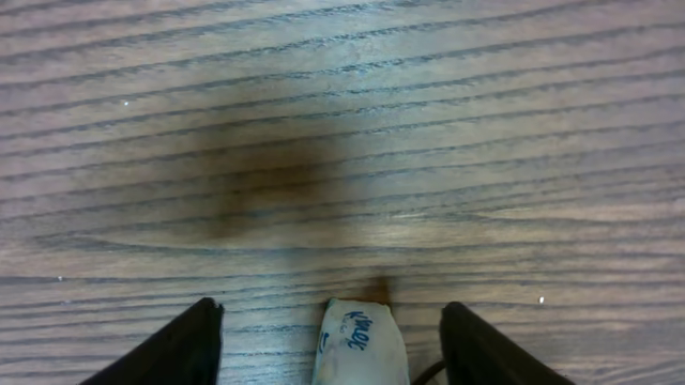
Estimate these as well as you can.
**What movement along the gripper's own three axes takes its tips to the tube located at (359, 344)?**
Right: 0.6 centimeters, down: 1.0 centimeters, forward: 0.0 centimeters

